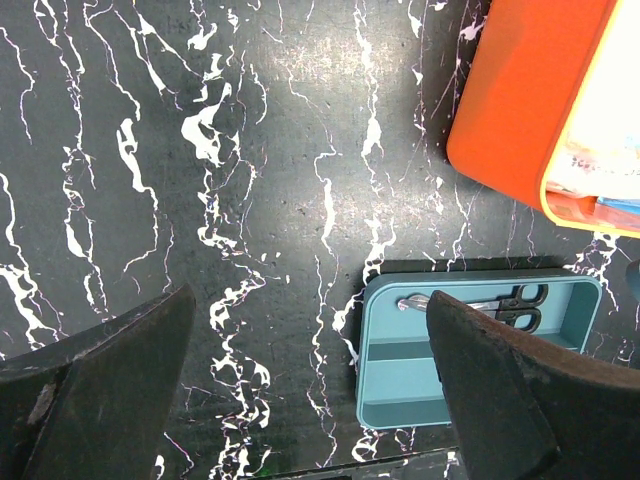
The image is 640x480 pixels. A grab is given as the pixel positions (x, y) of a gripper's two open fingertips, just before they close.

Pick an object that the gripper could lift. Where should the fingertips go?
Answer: [[443, 246], [467, 295]]

